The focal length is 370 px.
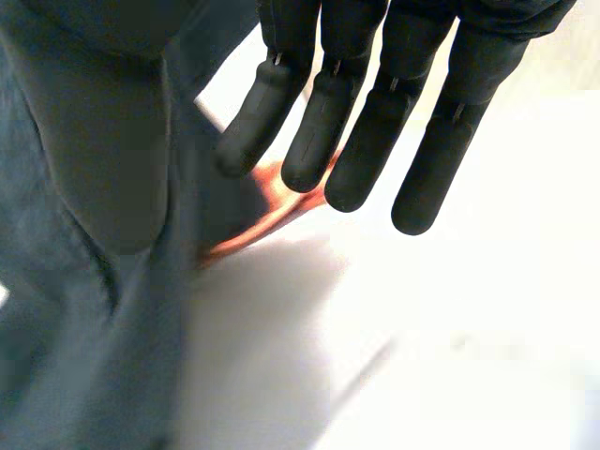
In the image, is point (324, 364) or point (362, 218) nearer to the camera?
point (324, 364)

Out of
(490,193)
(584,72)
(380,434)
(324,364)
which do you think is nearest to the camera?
(380,434)

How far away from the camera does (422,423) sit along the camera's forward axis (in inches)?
8.17

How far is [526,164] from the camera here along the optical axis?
0.373m

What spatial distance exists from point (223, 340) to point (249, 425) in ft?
0.300

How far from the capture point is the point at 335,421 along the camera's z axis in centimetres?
22.9

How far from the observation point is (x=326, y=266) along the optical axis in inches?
14.21

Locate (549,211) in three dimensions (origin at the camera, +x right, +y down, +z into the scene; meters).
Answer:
(0.212, -0.009, 0.306)

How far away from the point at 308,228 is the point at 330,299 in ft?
0.441

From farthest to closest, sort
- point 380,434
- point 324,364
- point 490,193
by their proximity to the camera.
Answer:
point 490,193 > point 324,364 > point 380,434

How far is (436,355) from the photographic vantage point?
0.237m

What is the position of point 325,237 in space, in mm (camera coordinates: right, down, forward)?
(32, 17, 406)

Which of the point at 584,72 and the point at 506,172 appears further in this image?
the point at 584,72

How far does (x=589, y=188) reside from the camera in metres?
0.311

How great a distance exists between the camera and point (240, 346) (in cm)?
31.4

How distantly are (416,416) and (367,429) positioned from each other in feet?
0.099

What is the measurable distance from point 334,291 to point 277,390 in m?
0.098

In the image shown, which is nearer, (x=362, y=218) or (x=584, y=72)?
(x=362, y=218)

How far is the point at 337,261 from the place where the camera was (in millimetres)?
362

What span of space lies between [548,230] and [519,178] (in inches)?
3.38

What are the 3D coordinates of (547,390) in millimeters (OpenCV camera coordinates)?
(135, 90, 196)

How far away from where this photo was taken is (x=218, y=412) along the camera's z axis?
0.268 meters

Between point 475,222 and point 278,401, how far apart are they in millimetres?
225
